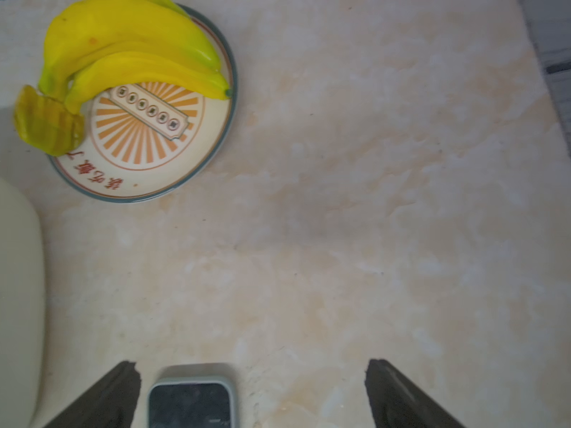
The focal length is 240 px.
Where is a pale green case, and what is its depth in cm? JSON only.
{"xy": [191, 402], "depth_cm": 19.8}
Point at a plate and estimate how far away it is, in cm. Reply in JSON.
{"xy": [145, 186], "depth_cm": 22.6}
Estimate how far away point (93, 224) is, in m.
0.238
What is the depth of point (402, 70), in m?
0.228
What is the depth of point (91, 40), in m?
0.201
